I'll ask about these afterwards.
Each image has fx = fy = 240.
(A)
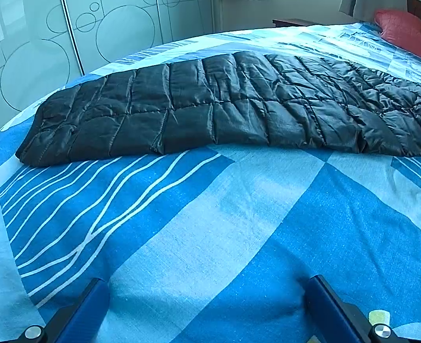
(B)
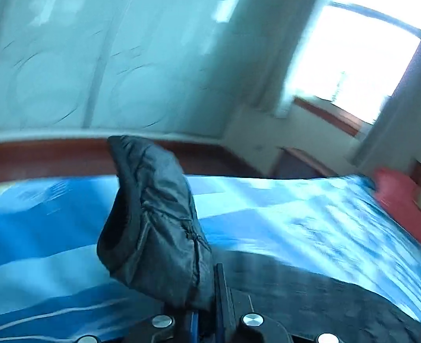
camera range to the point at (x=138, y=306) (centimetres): 16.3
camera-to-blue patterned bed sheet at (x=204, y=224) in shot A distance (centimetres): 12.2
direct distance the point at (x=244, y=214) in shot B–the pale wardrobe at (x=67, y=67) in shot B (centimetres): 155.3
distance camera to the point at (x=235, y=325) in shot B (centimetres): 7.1
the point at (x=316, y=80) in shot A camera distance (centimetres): 22.9
